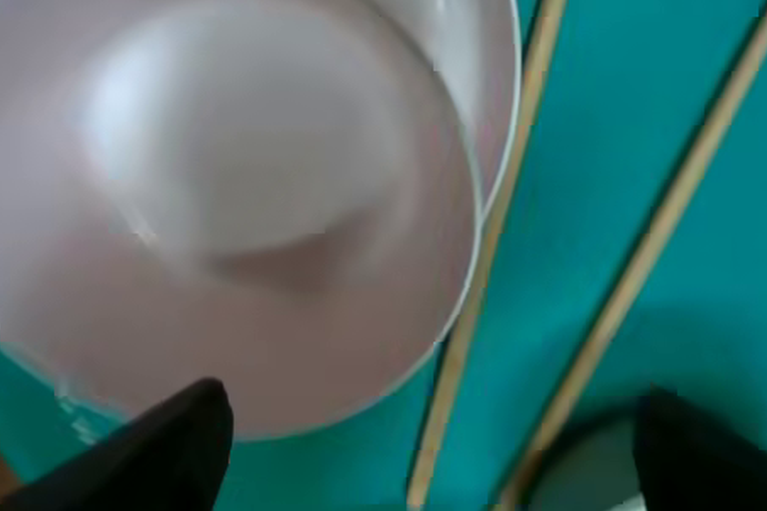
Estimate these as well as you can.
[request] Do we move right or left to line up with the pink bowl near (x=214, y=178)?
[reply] left
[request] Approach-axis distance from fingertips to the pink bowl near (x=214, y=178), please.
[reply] 3.3 in
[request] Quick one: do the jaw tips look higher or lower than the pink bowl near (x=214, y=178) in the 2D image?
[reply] lower
